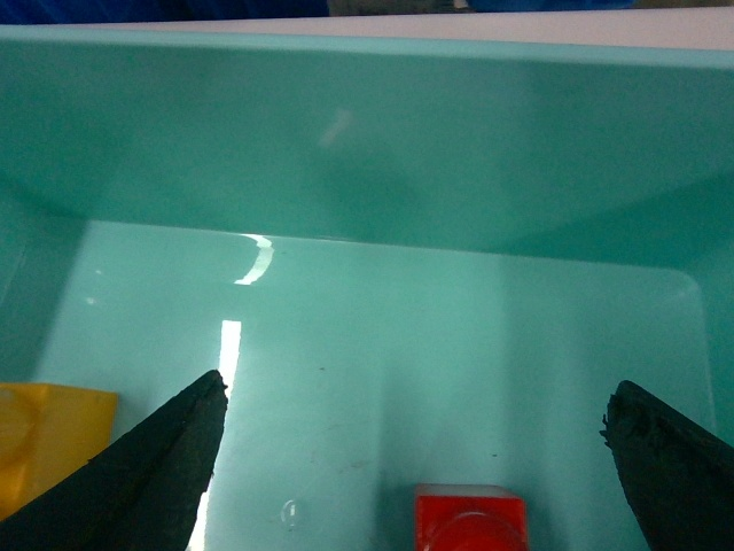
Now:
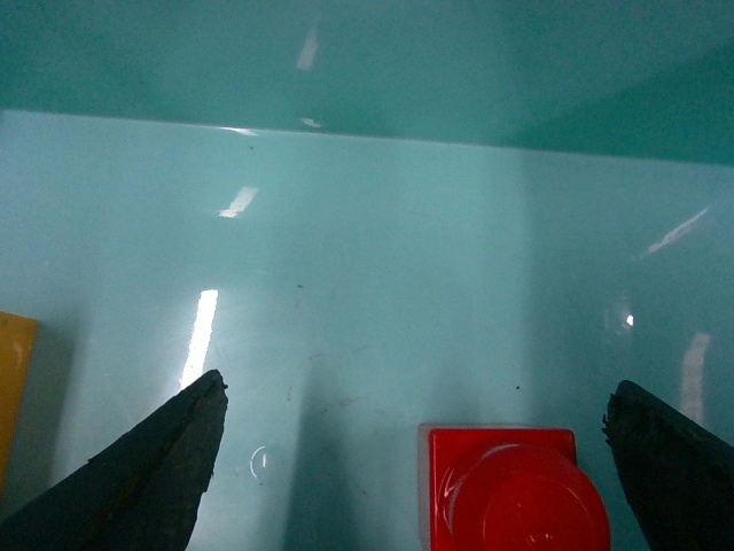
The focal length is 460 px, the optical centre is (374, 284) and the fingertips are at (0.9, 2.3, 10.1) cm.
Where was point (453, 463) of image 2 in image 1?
[432, 523]
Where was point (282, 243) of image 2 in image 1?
[308, 332]
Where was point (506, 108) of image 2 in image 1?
[501, 221]
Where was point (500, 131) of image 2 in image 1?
[492, 240]
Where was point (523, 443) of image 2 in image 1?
[483, 511]
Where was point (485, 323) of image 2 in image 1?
[470, 400]
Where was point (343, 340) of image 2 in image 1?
[356, 413]
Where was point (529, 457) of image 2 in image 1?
[485, 523]
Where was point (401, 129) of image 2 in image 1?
[405, 238]
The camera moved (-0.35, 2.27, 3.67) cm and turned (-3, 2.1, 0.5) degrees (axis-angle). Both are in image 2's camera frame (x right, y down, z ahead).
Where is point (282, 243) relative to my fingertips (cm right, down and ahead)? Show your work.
Match in image 1: (308, 332)
Lens distortion: small
Without the rotation = (308, 332) rotated by (3, -2.1, -0.5) degrees = (291, 309)
Disparity in y = 309 - 243 = 66 px
Pixels from centre = 309 - 284 = 25 px
Depth = (focal length * move down - pixels from centre * move ahead) / disparity = (460 * 2.27 - 25 * 3.67) / 66 = (1044.2 - 91.75) / 66 = 952.45 / 66 = 14.4 cm
Right of the camera = (x - centre x) * depth / focal length = (282 - 374) * 14.4 / 460 = -2.9 cm
Down from the camera = (y - centre y) * depth / focal length = (243 - 284) * 14.4 / 460 = -1.3 cm
From the fingertips = (right, down, depth) - fingertips = (-2.9, -1.3, 14.4) - (0.9, 2.3, 10.1) = (-3.8, -3.6, 4.3) cm
If I closed now, would that point be between the fingertips? no
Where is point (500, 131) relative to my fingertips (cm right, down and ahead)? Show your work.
Match in image 1: (492, 240)
Lens distortion: small
Without the rotation = (492, 240) rotated by (3, -2.1, -0.5) degrees = (474, 215)
Disparity in y = 215 - 131 = 84 px
Pixels from centre = 215 - 284 = -69 px
Depth = (focal length * move down - pixels from centre * move ahead) / disparity = (460 * 2.27 - (-69) * 3.67) / 84 = (1044.2 - (-253.23)) / 84 = 1297.43 / 84 = 15.4 cm
Right of the camera = (x - centre x) * depth / focal length = (500 - 374) * 15.4 / 460 = 4.2 cm
Down from the camera = (y - centre y) * depth / focal length = (131 - 284) * 15.4 / 460 = -5.1 cm
From the fingertips = (right, down, depth) - fingertips = (4.2, -5.1, 15.4) - (0.9, 2.3, 10.1) = (3.3, -7.4, 5.3) cm
If I closed now, would that point be between the fingertips? no
